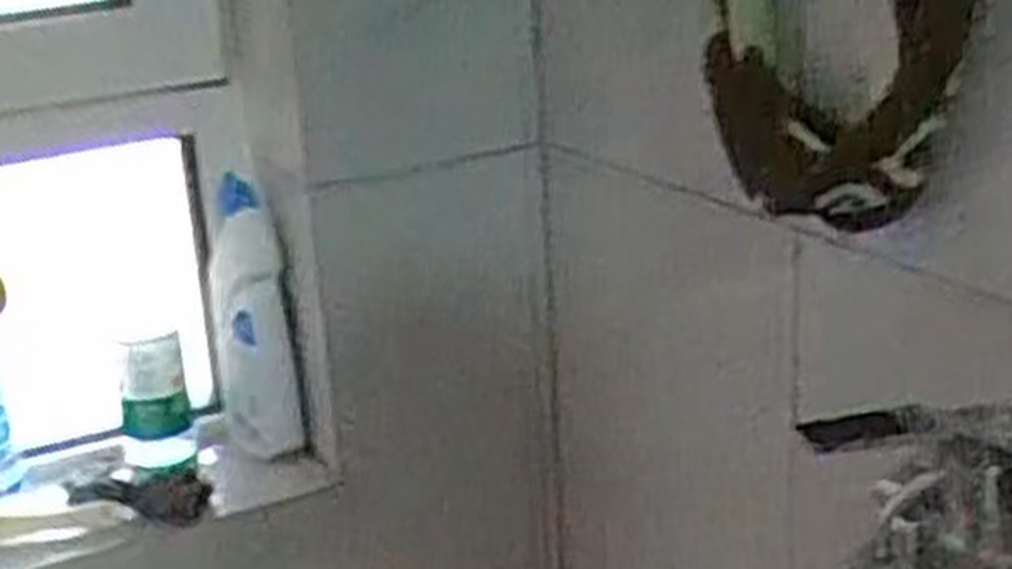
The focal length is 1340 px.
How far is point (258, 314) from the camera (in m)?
1.134
